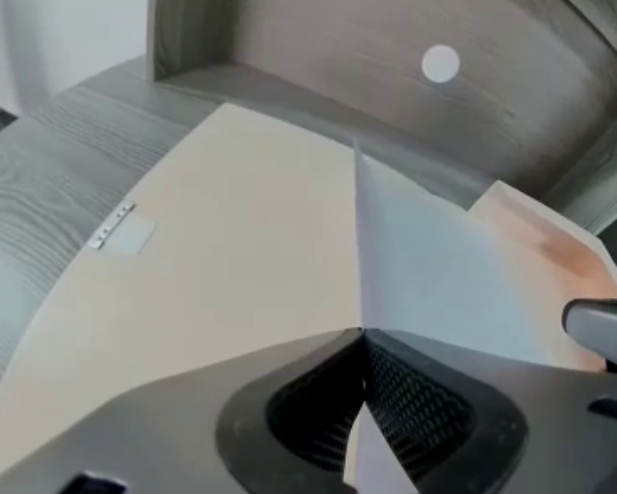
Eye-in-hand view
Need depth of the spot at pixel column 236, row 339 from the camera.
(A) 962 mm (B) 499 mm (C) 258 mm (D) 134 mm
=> D
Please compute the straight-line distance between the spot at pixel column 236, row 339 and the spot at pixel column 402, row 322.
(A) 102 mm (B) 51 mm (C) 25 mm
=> A
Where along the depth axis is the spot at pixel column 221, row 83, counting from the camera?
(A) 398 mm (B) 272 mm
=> B
